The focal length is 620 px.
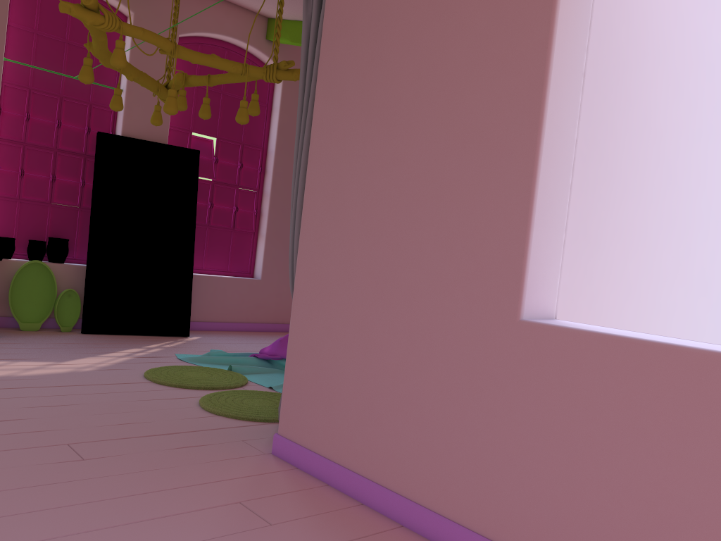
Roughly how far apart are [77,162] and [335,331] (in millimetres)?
5221

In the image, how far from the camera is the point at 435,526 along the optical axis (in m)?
2.47

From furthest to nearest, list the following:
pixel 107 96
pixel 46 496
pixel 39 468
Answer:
pixel 107 96
pixel 39 468
pixel 46 496

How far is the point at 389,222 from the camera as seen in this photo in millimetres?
2802

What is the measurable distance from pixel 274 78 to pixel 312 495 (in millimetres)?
3170

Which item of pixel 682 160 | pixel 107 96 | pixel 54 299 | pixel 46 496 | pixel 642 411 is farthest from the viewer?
pixel 107 96

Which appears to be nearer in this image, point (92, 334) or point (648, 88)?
point (648, 88)

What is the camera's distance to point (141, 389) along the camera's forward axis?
444 centimetres

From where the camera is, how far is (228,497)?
2.68 metres

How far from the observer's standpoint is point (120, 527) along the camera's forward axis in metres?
2.29

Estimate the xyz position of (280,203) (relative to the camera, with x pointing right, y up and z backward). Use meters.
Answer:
(-1.09, 1.02, -8.55)

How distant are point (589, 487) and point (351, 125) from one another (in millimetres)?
1924

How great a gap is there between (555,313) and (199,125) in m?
6.50

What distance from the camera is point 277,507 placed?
2.63 meters

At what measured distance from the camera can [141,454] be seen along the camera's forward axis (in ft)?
10.1

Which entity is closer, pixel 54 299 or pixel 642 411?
pixel 642 411

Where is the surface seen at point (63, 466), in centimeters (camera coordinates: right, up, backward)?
(-135, -85, -282)

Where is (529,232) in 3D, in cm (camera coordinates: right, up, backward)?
(61, 16, -226)

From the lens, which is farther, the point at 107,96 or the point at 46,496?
the point at 107,96

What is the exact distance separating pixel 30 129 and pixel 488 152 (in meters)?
5.93

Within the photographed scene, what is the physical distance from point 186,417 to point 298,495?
52.5 inches

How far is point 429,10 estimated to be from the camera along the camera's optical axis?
2711 millimetres

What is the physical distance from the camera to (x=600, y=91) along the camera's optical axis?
2.63 metres
